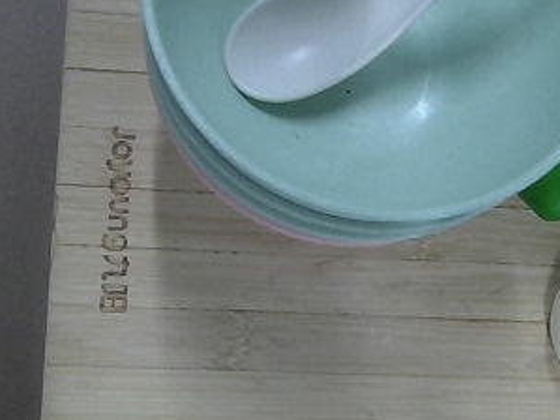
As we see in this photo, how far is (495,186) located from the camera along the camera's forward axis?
9.11 inches

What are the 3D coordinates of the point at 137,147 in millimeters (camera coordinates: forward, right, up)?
(328, -54, 24)

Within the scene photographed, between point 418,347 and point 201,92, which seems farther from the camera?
point 418,347

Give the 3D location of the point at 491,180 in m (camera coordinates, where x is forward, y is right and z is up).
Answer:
(0.239, 0.058, 0.008)

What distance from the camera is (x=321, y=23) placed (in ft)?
0.902

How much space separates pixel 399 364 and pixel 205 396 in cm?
7.6

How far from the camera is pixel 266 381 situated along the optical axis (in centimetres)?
32.8

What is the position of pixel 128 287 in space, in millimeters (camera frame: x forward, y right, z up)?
(323, -57, -29)

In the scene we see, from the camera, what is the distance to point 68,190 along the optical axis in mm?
323

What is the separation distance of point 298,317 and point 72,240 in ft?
0.296

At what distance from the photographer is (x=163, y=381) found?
32.3cm

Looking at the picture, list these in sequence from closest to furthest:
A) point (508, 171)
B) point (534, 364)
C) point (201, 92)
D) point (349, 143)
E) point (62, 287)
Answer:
point (508, 171) < point (201, 92) < point (349, 143) < point (62, 287) < point (534, 364)

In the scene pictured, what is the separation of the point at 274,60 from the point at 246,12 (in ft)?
0.059

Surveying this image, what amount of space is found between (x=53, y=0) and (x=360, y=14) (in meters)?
0.135

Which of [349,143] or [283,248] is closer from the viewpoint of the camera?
[349,143]

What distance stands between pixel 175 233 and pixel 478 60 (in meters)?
0.127

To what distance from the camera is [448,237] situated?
0.341m

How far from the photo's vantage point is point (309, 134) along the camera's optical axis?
0.278 meters

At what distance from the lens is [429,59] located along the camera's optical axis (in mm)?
290

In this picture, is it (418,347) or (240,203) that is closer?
(240,203)

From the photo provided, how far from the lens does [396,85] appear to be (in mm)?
287

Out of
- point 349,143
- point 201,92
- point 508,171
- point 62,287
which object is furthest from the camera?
point 62,287

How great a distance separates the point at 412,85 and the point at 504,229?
0.087 metres
